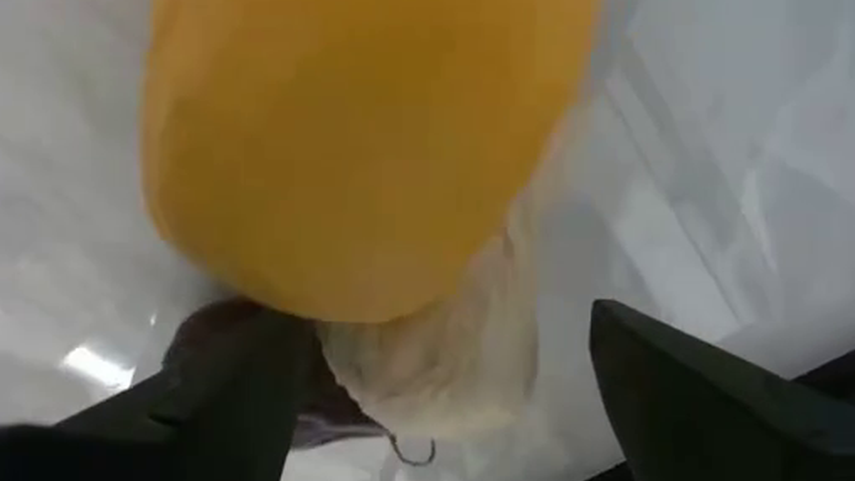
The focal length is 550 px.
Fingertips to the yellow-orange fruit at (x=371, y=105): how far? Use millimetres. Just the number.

65

